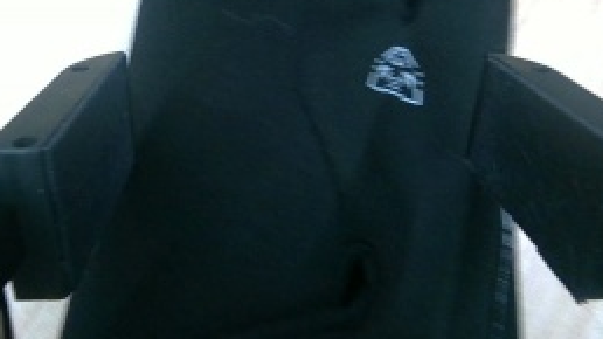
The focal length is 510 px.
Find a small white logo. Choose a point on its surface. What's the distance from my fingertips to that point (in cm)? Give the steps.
Where the fingertips would meet: pixel (314, 105), depth ≈ 11.2 cm
Small white logo: pixel (393, 78), depth ≈ 14.7 cm
Ahead = object depth − fingertip depth = 14.7 − 11.2 = 3.5 cm
Right of the fingertips ≈ 2.6 cm
Down from the fingertips ≈ -0.7 cm
Total distance = √(ahead² + right² + down²) = √(3.5² + 2.6² + (-0.7)²) = 4.4 cm
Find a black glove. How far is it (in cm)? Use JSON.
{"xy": [300, 256], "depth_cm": 12.5}
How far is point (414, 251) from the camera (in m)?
0.124
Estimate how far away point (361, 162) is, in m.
0.136
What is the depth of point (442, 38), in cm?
15.1
